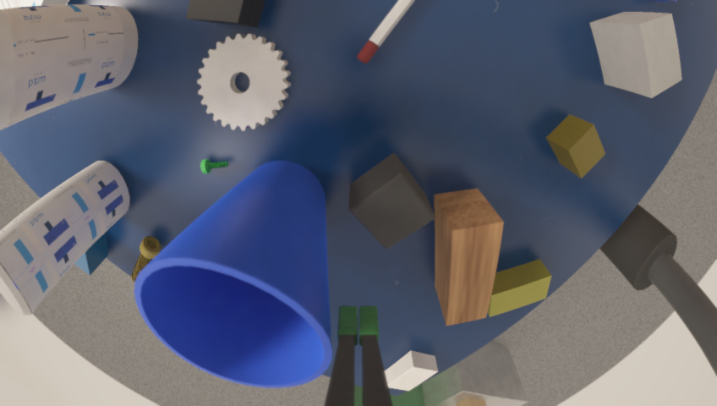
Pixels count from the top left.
true distance the cup seen at (234, 312) to the bolt seen at (213, 165) (centimetres):
9.5
the gear seen at (259, 75) camera distance (centimetres):
14.5
the can seen at (58, 233) depth (from camera) (centimetres):
10.9
spatial distance the gear seen at (259, 75) to the can seen at (58, 233) (centimetres):
16.4
sensor-to-block seen at (465, 254) distance (centimetres):
16.0
